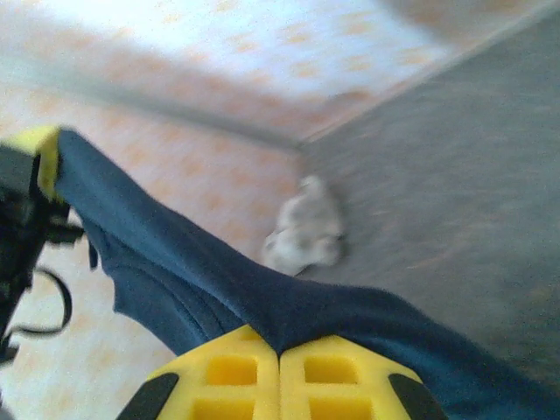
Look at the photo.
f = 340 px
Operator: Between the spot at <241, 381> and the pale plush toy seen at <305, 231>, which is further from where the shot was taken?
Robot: The pale plush toy seen at <305, 231>
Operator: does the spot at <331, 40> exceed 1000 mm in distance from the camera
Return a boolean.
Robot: False
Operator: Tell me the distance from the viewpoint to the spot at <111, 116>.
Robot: 747 mm
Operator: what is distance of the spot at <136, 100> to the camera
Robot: 761 mm
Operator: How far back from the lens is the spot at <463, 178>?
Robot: 479 mm
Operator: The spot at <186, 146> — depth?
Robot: 821 mm
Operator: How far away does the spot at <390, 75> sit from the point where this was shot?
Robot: 613 mm
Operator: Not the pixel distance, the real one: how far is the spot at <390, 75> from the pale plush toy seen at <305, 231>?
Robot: 325 mm
